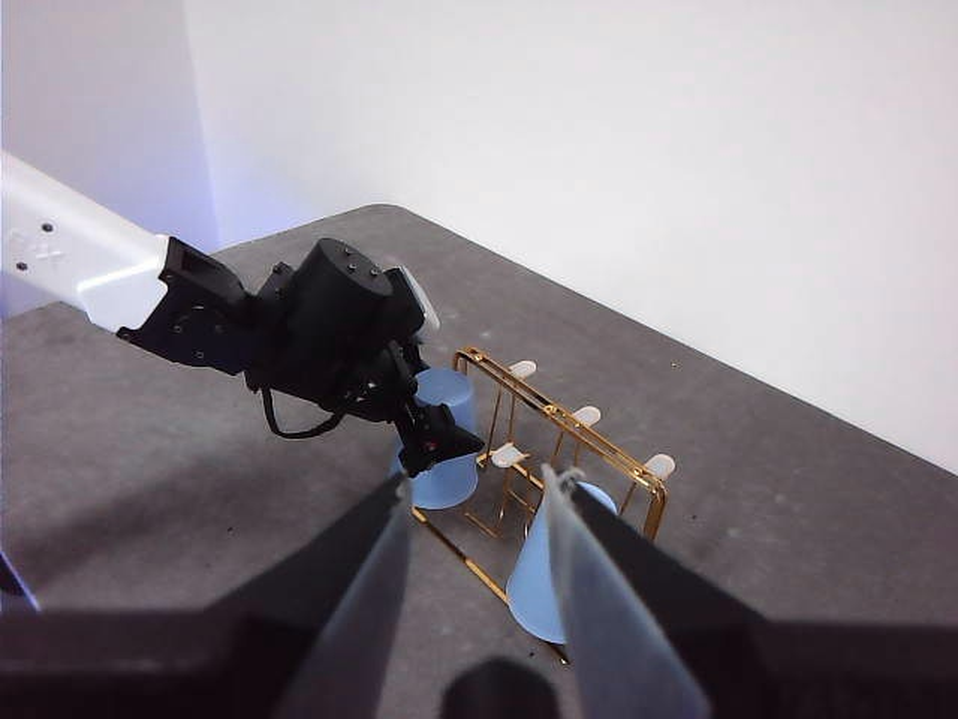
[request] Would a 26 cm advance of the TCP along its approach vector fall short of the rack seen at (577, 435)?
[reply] Yes.
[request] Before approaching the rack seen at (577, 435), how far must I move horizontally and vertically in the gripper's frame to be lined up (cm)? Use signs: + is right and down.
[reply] (7.0, 18.1)
